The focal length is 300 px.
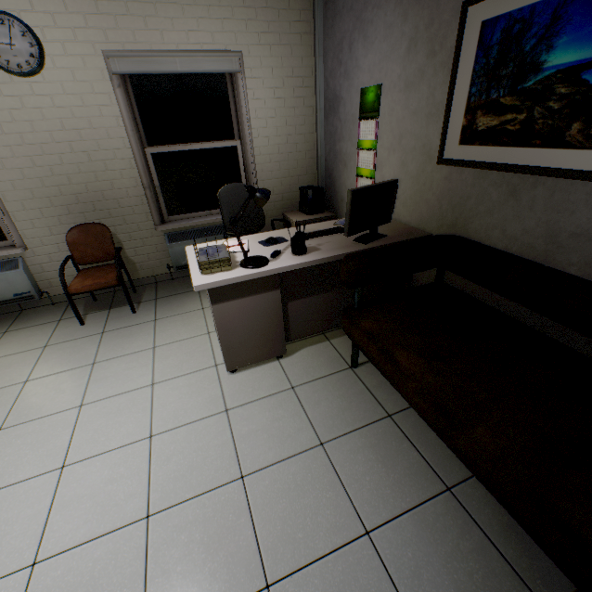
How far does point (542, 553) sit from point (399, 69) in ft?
10.3

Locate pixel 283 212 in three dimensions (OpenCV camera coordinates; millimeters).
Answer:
(-169, -1119, 4000)

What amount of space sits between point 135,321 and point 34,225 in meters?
1.54

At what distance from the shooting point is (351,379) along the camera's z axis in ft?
7.46

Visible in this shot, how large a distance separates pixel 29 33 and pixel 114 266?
2.12 meters

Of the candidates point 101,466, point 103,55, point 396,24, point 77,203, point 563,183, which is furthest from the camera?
point 77,203

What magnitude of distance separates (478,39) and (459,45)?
121 millimetres

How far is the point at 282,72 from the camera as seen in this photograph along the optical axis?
3457 mm

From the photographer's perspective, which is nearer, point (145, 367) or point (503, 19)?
point (503, 19)

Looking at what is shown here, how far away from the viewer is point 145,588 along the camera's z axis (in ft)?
4.26

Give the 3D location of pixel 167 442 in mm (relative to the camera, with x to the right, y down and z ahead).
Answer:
(-828, 941, 1912)

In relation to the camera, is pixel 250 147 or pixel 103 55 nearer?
pixel 103 55

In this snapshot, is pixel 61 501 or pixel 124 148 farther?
pixel 124 148

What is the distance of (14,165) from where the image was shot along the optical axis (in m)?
2.97

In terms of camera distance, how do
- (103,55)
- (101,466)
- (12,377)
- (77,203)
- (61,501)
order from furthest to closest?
1. (77,203)
2. (103,55)
3. (12,377)
4. (101,466)
5. (61,501)

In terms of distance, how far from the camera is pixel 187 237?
3797mm

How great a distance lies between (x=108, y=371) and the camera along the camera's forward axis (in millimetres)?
2523

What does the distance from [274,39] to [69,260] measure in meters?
3.30

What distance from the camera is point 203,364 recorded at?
99.6 inches

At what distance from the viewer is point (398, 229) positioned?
8.46 feet

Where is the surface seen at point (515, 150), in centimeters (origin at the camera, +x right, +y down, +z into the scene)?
(126, -83, 171)

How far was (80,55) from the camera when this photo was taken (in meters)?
2.80

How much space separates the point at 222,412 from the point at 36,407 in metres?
1.43
